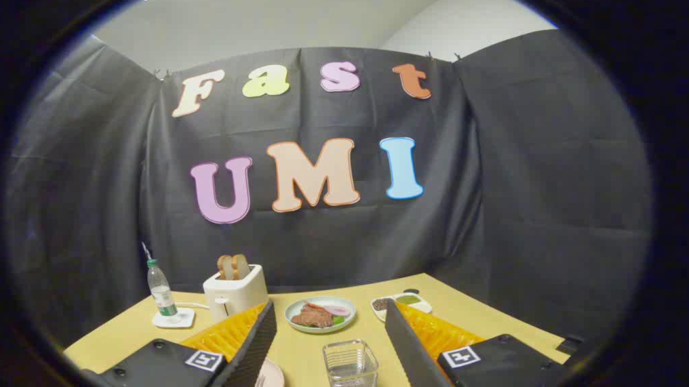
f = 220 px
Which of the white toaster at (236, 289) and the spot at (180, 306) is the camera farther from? the spot at (180, 306)
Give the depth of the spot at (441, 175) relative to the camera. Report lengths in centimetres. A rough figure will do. 92 cm
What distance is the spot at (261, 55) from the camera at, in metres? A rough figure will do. 0.94 m
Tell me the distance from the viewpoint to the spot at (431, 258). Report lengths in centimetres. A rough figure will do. 89 cm
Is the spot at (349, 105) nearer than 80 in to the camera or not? yep
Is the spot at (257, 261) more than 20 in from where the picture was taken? yep
